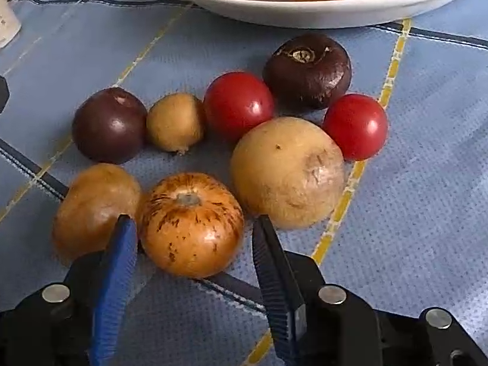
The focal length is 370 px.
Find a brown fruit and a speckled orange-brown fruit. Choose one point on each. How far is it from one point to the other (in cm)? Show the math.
Brown fruit: pixel (96, 209), depth ~ 12.6 cm
Speckled orange-brown fruit: pixel (191, 224), depth ~ 11.5 cm
Difference in the image plane ~ 3.4 cm
Depth difference = 12.6 - 11.5 = 1.1 cm
Straight-line distance = sqrt(difference in the image plane**2 + depth difference**2) = sqrt(3.4**2 + 1.1**2) = 3.6 cm
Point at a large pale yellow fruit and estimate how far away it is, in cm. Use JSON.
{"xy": [285, 172], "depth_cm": 12.2}
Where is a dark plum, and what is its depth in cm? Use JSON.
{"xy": [110, 124], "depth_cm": 16.4}
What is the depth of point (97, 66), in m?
0.257
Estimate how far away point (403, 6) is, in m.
0.148
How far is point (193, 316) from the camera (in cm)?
12.4
